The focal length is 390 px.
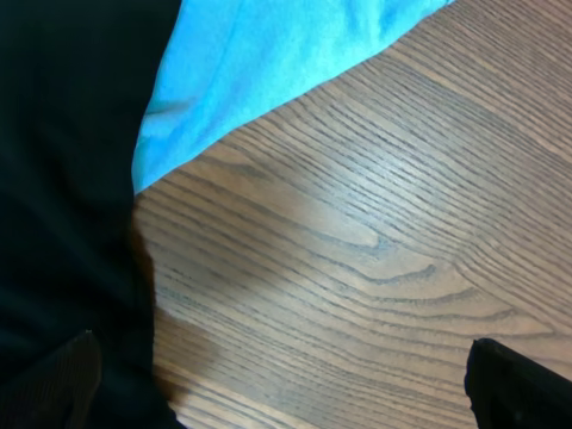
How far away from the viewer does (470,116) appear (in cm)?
21.4

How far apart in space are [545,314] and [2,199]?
1.006ft

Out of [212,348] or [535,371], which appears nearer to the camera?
[535,371]

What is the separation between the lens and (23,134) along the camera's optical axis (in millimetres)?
176

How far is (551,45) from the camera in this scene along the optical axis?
212 mm

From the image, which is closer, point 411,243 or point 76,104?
point 76,104

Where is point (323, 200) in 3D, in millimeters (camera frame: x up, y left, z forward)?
(8, -21, 214)

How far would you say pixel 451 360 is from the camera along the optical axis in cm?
23.8

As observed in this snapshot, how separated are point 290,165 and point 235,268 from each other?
0.065 meters

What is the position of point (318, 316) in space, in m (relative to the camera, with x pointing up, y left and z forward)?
(-0.059, -0.019, 0.225)

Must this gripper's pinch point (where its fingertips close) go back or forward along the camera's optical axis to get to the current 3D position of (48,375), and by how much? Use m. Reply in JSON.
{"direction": "back", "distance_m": 0.020}

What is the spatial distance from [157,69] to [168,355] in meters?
0.155

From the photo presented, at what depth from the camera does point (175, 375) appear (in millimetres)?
223

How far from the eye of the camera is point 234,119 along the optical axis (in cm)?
20.0

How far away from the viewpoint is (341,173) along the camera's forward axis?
0.698 feet

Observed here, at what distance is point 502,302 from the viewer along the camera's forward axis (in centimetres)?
23.5

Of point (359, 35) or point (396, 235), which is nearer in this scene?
point (359, 35)

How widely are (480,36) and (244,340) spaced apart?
0.213 metres

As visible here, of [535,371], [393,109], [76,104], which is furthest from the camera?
[393,109]

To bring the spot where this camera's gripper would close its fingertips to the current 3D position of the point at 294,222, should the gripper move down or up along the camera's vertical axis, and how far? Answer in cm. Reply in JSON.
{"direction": "up", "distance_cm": 3.0}

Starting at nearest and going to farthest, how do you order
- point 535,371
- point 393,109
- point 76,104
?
point 535,371, point 76,104, point 393,109

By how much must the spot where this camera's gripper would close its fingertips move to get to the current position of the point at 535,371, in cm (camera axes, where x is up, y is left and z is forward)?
(0.4, -4.9, -2.2)

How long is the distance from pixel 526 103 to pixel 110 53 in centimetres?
22.1

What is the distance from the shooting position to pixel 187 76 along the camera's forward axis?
0.193 meters

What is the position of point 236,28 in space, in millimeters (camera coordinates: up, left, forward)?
(93, 25, 192)

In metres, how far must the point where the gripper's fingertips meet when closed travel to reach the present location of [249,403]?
0.158

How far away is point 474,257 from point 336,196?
9.2 centimetres
